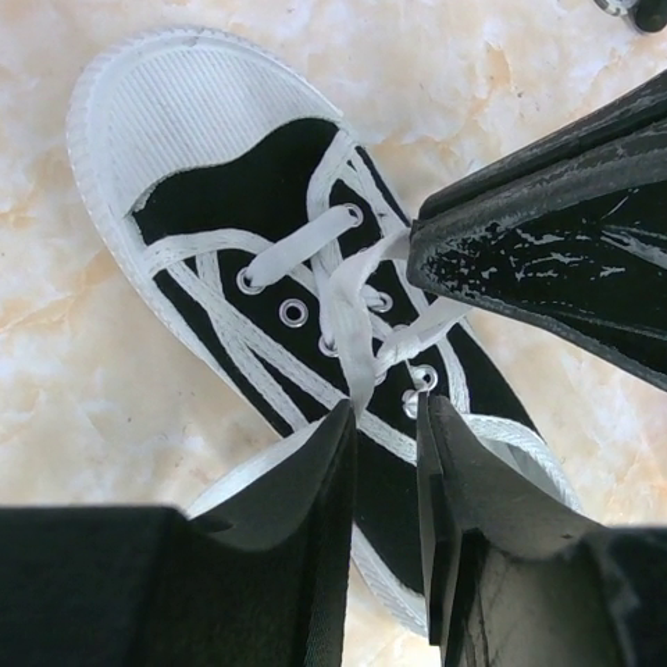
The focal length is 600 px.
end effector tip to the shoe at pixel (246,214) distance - 8.0 centimetres
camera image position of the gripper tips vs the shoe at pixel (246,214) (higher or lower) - lower
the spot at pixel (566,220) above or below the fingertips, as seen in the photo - above
